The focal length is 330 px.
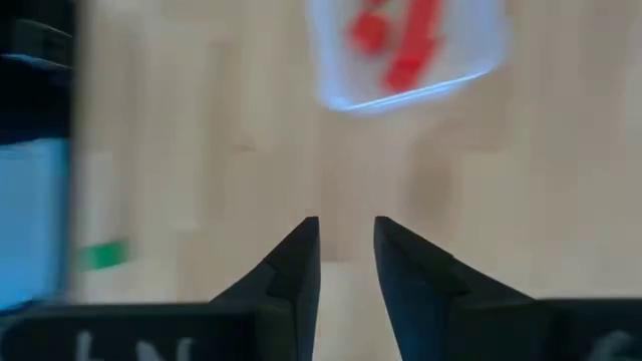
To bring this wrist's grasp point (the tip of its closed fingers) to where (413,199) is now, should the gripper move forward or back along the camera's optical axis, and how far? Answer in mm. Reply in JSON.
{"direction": "forward", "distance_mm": 218}

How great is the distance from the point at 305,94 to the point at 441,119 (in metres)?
0.14

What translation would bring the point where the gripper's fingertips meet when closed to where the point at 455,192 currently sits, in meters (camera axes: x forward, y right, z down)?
(0.209, 0.121, -0.007)

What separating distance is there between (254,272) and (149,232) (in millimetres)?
400

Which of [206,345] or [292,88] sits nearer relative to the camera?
[206,345]

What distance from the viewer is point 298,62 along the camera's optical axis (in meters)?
0.36

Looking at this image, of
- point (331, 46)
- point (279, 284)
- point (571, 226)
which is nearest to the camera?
point (279, 284)

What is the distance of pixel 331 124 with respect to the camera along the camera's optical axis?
349 mm

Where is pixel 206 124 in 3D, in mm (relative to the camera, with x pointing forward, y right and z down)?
(387, -139, -66)

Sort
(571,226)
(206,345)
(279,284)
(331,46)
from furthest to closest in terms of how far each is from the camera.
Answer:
(331,46) → (571,226) → (279,284) → (206,345)

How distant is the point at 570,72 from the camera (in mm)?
294

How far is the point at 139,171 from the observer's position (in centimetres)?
41.2

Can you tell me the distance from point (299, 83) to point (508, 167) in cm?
22.9

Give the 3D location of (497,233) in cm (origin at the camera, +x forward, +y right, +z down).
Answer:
(30.9, 16.7, 5.1)

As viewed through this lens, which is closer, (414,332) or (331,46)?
(414,332)

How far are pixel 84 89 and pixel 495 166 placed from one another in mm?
514

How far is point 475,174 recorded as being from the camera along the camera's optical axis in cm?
31.3

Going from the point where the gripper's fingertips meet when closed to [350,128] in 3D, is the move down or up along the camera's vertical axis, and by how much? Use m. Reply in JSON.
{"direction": "up", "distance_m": 0.072}

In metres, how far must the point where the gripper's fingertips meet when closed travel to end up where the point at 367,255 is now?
0.24

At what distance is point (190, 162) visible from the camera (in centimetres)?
39.3

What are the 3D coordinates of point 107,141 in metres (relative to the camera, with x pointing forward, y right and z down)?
(0.424, -0.283, -0.050)

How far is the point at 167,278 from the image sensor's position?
0.40 metres

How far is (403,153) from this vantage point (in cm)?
33.0

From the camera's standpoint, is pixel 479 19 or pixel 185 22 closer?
pixel 479 19

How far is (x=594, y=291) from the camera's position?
0.947ft

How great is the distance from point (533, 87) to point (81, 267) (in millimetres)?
584

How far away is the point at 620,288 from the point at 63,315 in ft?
1.29
